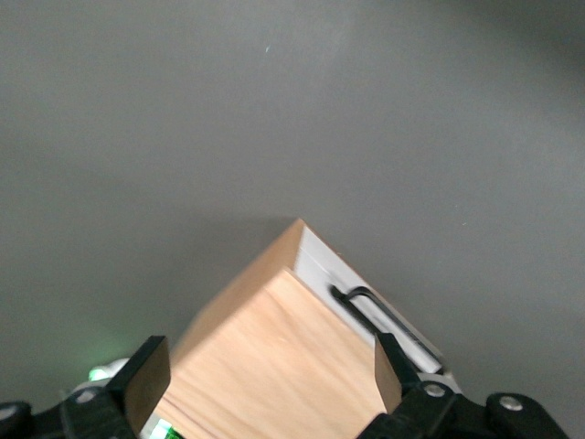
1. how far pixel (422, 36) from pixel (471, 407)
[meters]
0.505
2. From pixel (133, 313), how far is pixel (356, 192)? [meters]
0.455
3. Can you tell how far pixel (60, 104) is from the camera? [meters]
0.550
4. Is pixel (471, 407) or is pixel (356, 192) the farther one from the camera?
pixel (356, 192)
